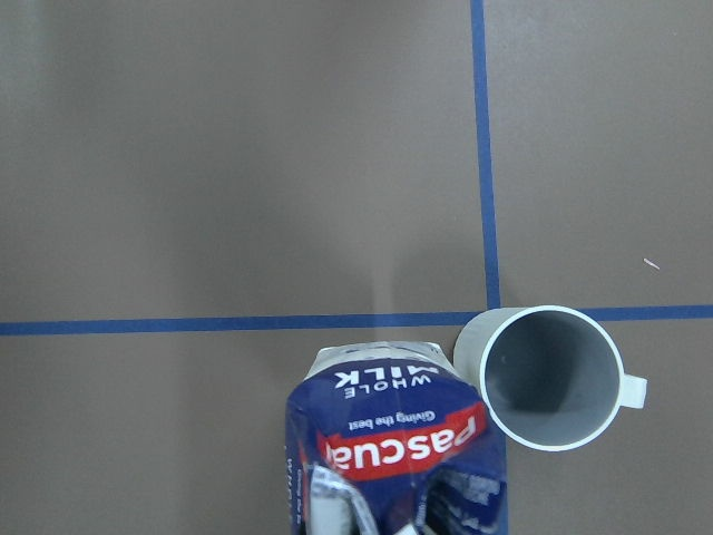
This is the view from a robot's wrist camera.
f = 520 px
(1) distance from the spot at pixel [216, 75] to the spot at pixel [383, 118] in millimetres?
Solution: 135mm
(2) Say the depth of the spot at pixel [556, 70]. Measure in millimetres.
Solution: 408mm
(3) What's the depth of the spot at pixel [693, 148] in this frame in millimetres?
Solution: 404mm
